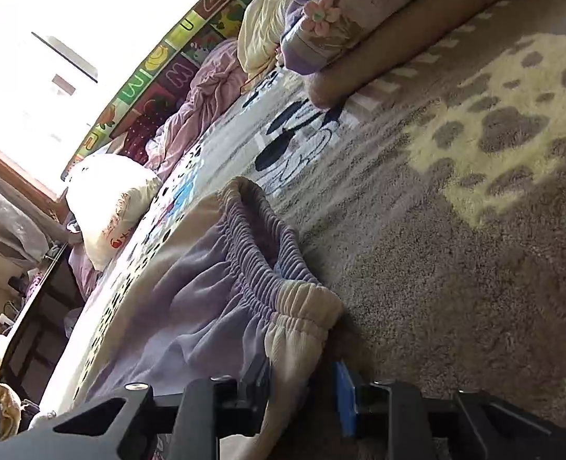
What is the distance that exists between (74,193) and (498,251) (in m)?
1.466

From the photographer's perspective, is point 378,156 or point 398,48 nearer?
point 378,156

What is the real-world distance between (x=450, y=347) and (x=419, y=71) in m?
0.262

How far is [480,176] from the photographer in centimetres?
16.8

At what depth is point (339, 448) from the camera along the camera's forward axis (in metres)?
0.133

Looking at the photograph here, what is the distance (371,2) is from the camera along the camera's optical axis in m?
0.311

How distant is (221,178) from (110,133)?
1.370 metres

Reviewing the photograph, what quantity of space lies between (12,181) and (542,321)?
229.1cm

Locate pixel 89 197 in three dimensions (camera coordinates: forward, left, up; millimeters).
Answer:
(1255, 684, 128)

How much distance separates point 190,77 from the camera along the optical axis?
1.656 m

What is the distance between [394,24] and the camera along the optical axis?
1.077 ft

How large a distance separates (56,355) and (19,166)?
1134 mm

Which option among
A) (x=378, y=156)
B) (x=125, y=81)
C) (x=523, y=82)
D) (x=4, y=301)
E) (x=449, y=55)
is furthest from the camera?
(x=4, y=301)

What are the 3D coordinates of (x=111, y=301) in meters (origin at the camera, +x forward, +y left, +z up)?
(0.728, 0.350, -0.137)

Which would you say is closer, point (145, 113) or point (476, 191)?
point (476, 191)

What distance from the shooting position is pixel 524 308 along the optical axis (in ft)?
0.366

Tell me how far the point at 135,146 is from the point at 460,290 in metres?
1.509

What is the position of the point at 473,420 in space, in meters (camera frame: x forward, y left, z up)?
(0.066, -0.039, -0.038)

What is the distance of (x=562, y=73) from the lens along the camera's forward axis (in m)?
0.160

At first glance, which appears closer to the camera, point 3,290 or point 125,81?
point 125,81

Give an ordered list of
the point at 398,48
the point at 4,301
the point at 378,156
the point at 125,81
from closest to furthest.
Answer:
the point at 378,156 → the point at 398,48 → the point at 125,81 → the point at 4,301

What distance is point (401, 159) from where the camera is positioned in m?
0.235

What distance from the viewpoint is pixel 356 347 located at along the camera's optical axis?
163mm
